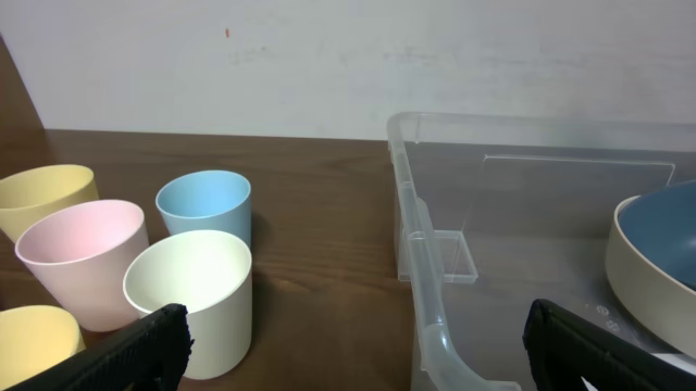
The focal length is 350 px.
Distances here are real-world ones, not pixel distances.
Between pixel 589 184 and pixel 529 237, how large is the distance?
0.267 ft

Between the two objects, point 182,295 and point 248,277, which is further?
point 182,295

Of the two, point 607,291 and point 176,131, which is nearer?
point 607,291

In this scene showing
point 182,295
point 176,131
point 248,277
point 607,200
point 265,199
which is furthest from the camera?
point 176,131

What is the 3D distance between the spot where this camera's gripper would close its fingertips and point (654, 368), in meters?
0.064

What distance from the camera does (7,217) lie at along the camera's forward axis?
27.8 cm

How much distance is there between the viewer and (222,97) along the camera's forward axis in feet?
1.858

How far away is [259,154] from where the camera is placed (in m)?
0.554

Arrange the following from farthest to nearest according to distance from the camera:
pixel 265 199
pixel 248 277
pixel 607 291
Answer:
pixel 265 199, pixel 607 291, pixel 248 277

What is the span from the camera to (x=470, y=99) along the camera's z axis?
55.2 cm

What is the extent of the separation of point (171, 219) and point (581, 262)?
389 millimetres

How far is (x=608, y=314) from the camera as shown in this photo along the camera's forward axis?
304mm

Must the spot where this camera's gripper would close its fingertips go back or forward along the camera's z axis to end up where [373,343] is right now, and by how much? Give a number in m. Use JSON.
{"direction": "forward", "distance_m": 0.180}

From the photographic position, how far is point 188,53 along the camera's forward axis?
53.1 centimetres

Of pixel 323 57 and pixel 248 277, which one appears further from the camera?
pixel 323 57

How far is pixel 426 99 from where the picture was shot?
555 mm

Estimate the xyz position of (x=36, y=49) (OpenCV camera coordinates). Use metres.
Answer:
(-0.483, -0.226, 0.538)

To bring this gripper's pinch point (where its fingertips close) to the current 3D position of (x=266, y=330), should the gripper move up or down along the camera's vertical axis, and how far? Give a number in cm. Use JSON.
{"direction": "down", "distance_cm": 7.4}

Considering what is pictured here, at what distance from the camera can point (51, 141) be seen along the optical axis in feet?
1.875

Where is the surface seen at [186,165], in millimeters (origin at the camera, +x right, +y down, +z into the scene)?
(-240, -45, 516)

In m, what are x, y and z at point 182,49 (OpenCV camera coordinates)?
(-0.254, -0.222, 0.528)

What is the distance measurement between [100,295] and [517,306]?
0.333 metres

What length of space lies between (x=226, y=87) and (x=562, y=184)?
0.486 m

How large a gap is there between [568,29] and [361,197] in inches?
14.88

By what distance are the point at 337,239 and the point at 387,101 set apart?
0.274 m

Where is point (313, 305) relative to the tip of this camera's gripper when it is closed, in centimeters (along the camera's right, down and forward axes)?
(-3.1, 6.1, 21.1)

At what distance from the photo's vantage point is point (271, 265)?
34.7cm
